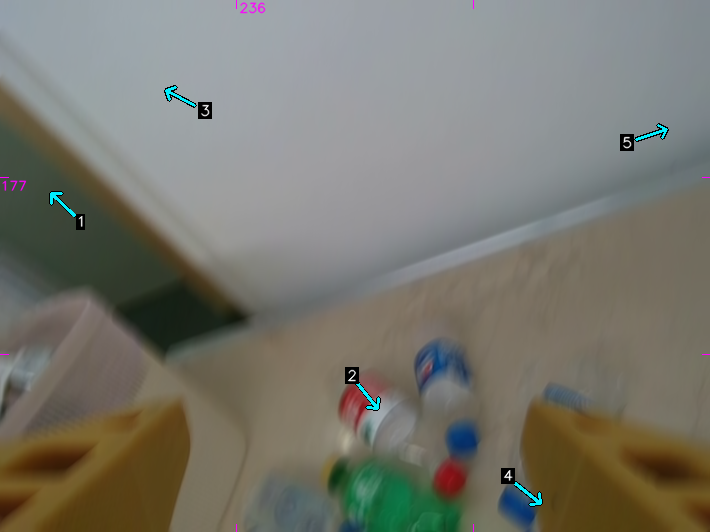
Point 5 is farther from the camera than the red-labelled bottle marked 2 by 10.6cm.
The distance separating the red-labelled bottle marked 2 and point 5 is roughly 53.0cm.
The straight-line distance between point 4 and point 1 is 304.9cm.
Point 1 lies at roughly 251.7cm from the camera.
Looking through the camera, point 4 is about 8.8cm away.
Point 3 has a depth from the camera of 62.0cm.
